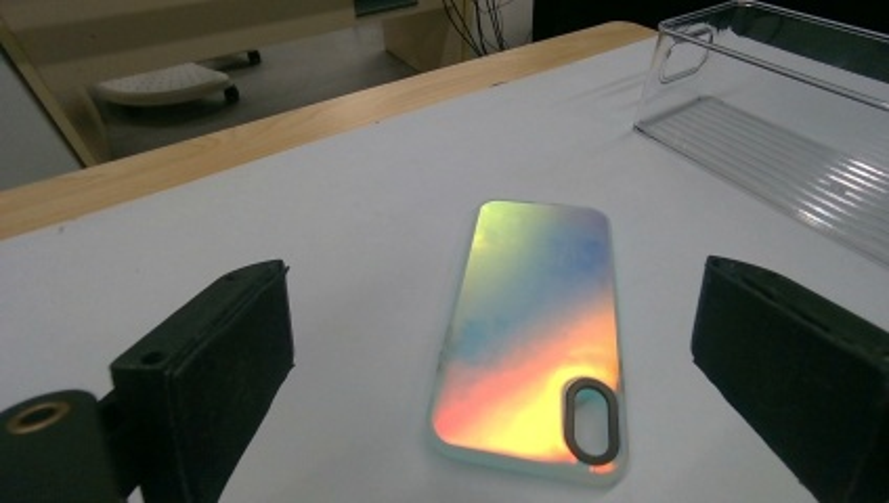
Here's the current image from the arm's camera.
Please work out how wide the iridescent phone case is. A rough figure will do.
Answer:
7 cm
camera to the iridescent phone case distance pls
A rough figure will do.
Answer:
18 cm
